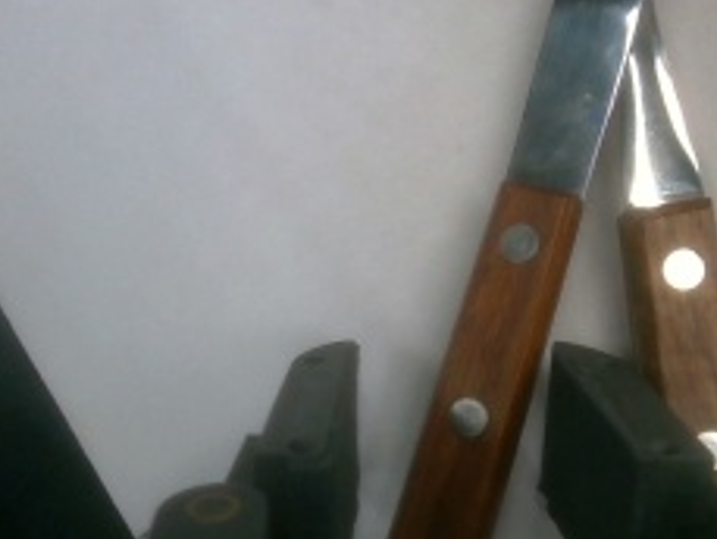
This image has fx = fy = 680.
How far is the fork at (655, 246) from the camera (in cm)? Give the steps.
Actual span ≈ 1.4 cm
Endpoints: (620, 253), (715, 237)
Apparent span = √((715 − 620)² + (253 − 237)²) = 96 px
Depth = focal length × actual span / apparent span = 680 × 1.4 / 96 = 9.9 cm
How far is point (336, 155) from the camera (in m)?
0.118
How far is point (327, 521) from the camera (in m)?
0.071
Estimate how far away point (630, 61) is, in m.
0.108
